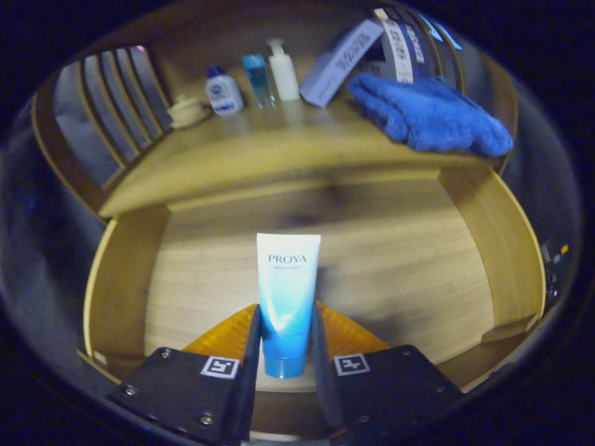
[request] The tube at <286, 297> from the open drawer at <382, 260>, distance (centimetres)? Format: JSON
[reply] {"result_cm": 14.9}
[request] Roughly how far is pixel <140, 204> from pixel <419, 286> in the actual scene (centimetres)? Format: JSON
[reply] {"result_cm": 33.9}
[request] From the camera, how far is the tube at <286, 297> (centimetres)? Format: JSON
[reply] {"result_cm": 12.5}
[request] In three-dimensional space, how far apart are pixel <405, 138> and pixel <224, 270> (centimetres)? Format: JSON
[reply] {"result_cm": 26.8}
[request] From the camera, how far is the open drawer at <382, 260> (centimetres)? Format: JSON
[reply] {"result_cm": 22.6}
